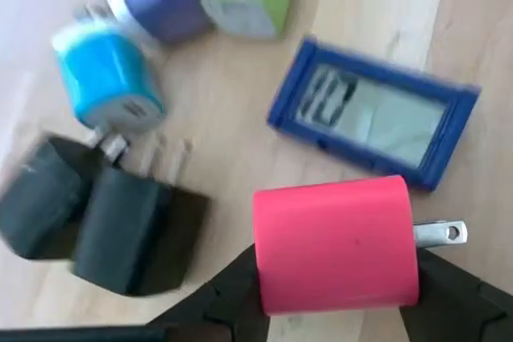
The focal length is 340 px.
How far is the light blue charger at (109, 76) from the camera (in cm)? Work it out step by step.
Actual span ≈ 3.2 cm
Endpoints: (65, 91), (148, 63)
Apparent span = √((148 - 65)² + (91 - 63)²) = 88 px
Depth = focal length × actual span / apparent span = 340 × 3.2 / 88 = 12.4 cm
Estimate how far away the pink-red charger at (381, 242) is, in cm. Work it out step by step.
Actual span ≈ 5.6 cm
Endpoints: (256, 256), (466, 234)
Apparent span = √((466 - 256)² + (256 - 234)²) = 211 px
Depth = focal length × actual span / apparent span = 340 × 5.6 / 211 = 9.0 cm
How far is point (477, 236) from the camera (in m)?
0.111
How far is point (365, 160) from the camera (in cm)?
11.2
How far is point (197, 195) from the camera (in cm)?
12.7
